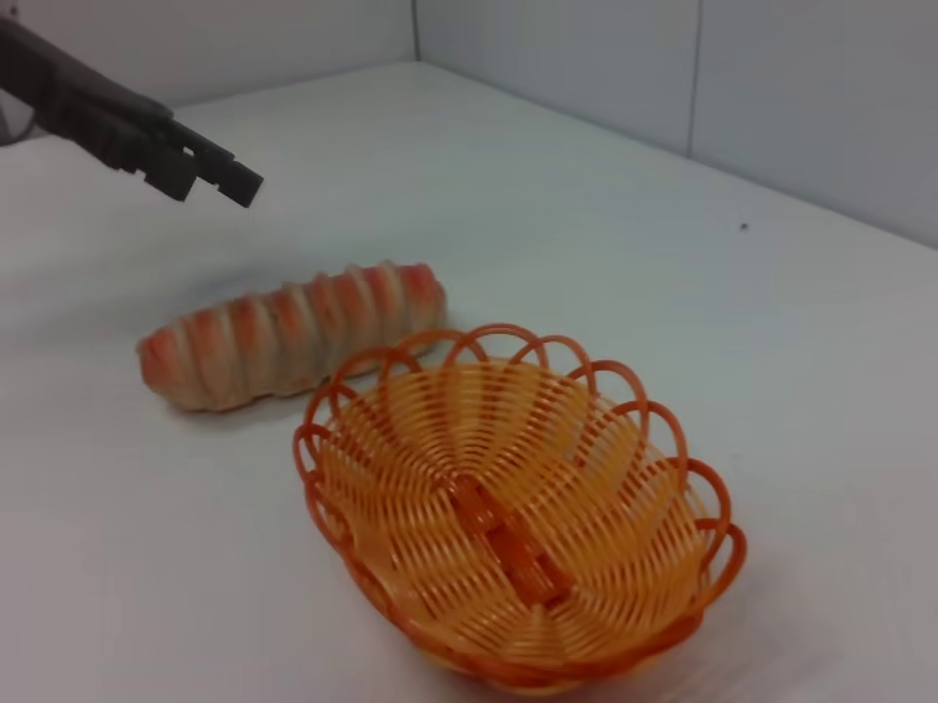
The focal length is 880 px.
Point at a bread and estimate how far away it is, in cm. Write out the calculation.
Pixel: (286, 339)
Edge pixels: (144, 379), (446, 296)
Size in pixels = √((446 − 144)² + (379 − 296)²) = 313 px
True size ≈ 14.5 cm
Distance = focal length × true size / size in pixels = 880 × 14.5 / 313 = 40.8 cm
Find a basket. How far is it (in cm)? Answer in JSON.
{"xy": [515, 527], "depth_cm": 32.1}
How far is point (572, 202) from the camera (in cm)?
59.9
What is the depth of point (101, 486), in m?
0.371
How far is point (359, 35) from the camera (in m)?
0.927
